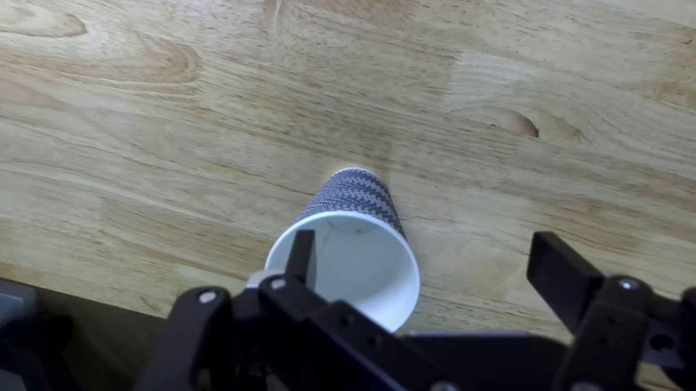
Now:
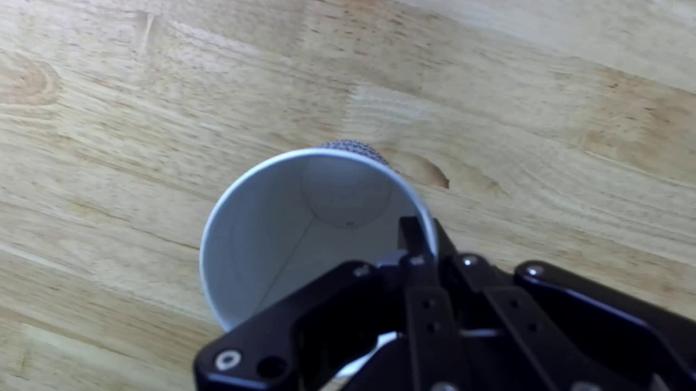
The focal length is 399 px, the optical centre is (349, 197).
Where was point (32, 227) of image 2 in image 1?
[181, 186]
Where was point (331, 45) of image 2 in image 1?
[439, 18]
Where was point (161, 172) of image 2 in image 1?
[290, 135]
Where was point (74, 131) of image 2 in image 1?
[214, 104]
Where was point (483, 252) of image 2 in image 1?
[564, 190]
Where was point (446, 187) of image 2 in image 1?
[536, 136]
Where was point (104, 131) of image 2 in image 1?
[240, 102]
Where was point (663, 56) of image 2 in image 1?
out of view
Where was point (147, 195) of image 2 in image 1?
[278, 155]
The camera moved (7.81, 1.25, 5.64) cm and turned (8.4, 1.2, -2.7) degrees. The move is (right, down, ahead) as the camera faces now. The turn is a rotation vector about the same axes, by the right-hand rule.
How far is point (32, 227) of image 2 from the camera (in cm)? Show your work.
Match in image 1: (181, 186)
Lens distortion: small
Without the rotation = (181, 186) rotated by (-8.4, -1.2, 2.7) degrees = (169, 237)
Shift in x = 169 − 32 = 137 px
Pixels from centre = 169 − 349 = -180 px
Depth = (focal length × move right − pixels from centre × move ahead) / shift = (399 × 7.81 − (-180) × 5.64) / 137 = (3116.19 − (-1015.2)) / 137 = 4131.39 / 137 = 30.2 cm
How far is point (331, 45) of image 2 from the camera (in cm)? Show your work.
Match in image 1: (439, 18)
Lens distortion: small
Without the rotation = (439, 18) rotated by (-8.4, -1.2, 2.7) degrees = (432, 89)
Shift in x = 432 − 331 = 101 px
Pixels from centre = 432 − 349 = 83 px
Depth = (focal length × move right − pixels from centre × move ahead) / shift = (399 × 7.81 − 83 × 5.64) / 101 = (3116.19 − 468.12) / 101 = 2648.07 / 101 = 26.2 cm
